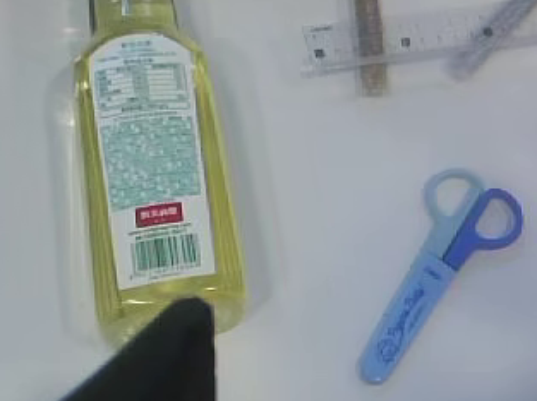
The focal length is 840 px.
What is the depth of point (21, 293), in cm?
37.8
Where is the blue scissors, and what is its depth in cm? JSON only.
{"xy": [457, 239], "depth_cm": 42.3}
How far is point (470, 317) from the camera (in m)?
0.412
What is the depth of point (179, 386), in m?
0.102
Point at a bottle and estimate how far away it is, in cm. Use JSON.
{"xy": [163, 228], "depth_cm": 34.0}
